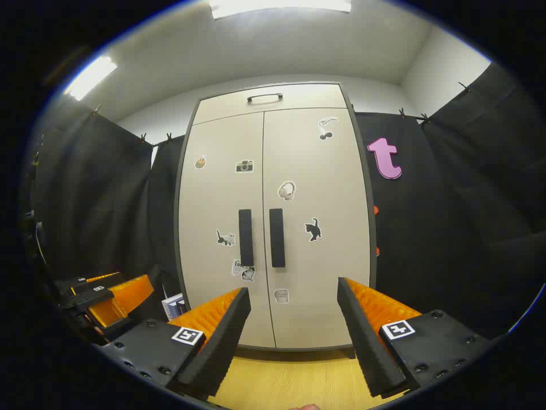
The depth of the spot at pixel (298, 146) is 0.455 m.
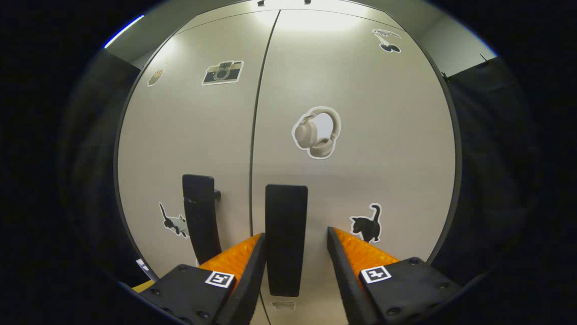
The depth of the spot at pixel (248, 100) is 0.153 m.
